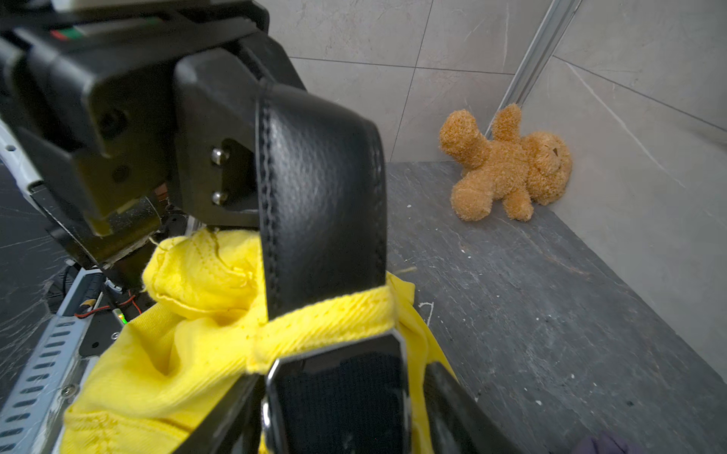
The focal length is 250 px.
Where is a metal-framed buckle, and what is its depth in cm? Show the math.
Position in the image: (337, 405)
Opposite edges: (265, 391), (408, 391)
Size in the image = 408 − 265 = 143 px
Real size ≈ 4.3 cm
Distance from the camera = focal length × real size ÷ size in the image = 250 × 4.3 ÷ 143 = 7.5 cm
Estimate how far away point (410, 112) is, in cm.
62.2
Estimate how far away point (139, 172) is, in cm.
8.8
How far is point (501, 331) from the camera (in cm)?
35.5
